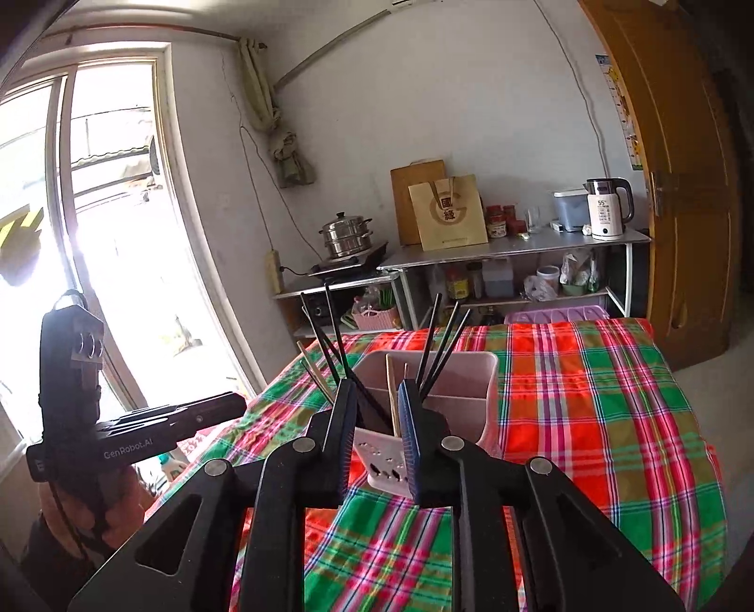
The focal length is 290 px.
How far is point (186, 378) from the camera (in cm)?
248.5
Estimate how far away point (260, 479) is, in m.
0.061
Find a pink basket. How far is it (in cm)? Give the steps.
Location: (370, 319)
Endpoints: (356, 323), (400, 317)
Apparent size = sqrt((400 - 356)^2 + (323 - 317)^2) = 44 px
Real size ≈ 22.1 cm
Depth = focal length * real size / apparent size = 290 * 22.1 / 44 = 145.7 cm
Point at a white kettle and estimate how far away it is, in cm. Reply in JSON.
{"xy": [608, 221], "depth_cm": 78.3}
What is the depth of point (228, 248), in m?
1.290
